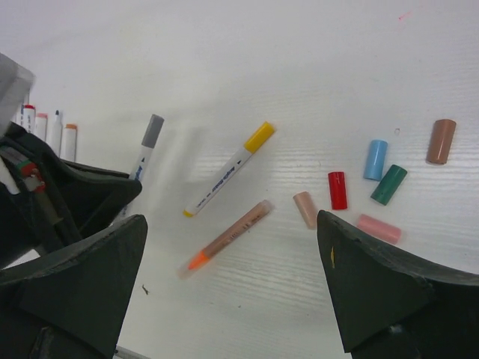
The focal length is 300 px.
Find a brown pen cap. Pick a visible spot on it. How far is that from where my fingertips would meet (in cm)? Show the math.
Where the fingertips would meet: pixel (230, 219), depth ≈ 14.9 cm
Brown pen cap: pixel (444, 127), depth ≈ 20.4 cm
Ahead = object depth − fingertip depth = 20.4 − 14.9 = 5.5 cm
Right of the fingertips ≈ 14.8 cm
Down from the fingertips ≈ -5.7 cm
Straight-line distance = √(ahead² + right² + down²) = √(5.5² + 14.8² + (-5.7)²) = 16.8 cm
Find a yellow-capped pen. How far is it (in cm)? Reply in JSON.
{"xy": [266, 130], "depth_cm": 26.4}
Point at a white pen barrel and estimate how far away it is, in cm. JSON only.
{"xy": [240, 157], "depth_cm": 27.5}
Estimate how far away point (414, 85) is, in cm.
22.1
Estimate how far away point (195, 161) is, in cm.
30.3
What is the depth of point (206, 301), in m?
0.288
